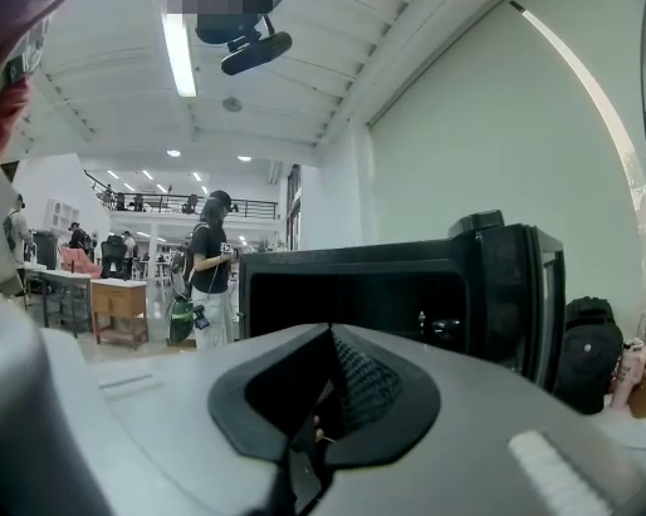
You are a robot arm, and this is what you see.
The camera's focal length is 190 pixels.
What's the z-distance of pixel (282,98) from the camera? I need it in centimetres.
170.1cm

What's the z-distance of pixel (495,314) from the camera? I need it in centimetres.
12.0cm

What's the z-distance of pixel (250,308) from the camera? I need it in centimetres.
31.7cm

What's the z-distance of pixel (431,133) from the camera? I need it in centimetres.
107.5cm

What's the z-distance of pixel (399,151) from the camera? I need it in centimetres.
141.1cm

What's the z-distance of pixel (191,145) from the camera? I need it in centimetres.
211.0cm

